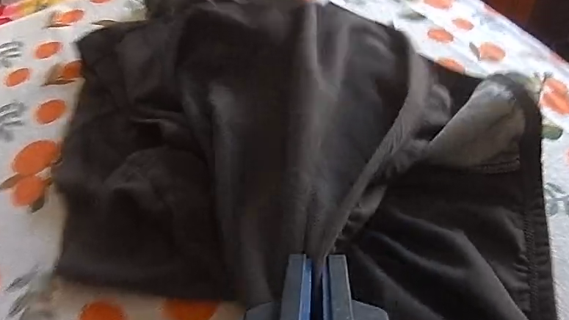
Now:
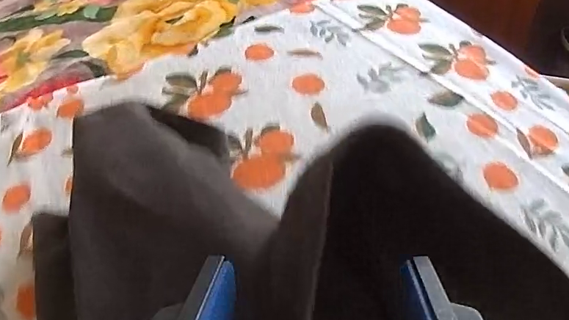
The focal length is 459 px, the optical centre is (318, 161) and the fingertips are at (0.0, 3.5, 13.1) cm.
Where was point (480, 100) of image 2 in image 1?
[441, 21]
